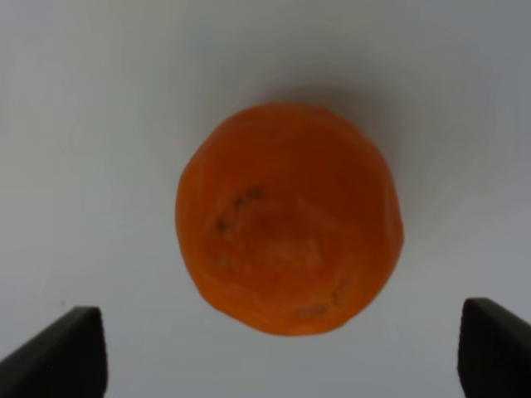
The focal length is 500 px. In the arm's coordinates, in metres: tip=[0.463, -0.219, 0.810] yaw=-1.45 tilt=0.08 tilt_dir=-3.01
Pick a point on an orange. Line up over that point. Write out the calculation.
Orange: pixel (288, 217)
Going straight down, the gripper lands at: (280, 276)
Offset right in the picture ~ 0.002 m
Offset up in the picture ~ 0.016 m
Picture right, in the arm's axes = (cos(yaw), sin(yaw)) = (cos(-1.45), sin(-1.45)) = (0.121, -0.993)
Picture up, in the arm's axes = (-sin(yaw), cos(yaw)) = (0.993, 0.121)
Move = offset right * picture right + offset up * picture up = 0.002 * (0.121, -0.993) + 0.016 * (0.993, 0.121) = (0.016, 0.000) m
New position = tip + move = (0.463, -0.219) + (0.016, 0.000) = (0.479, -0.219) m
Distance to move = sqrt(0.016**2 + 0.000**2) = 0.016 m
Lined up before the move (within 0.02 m)? 0.016 < 0.02, so yes
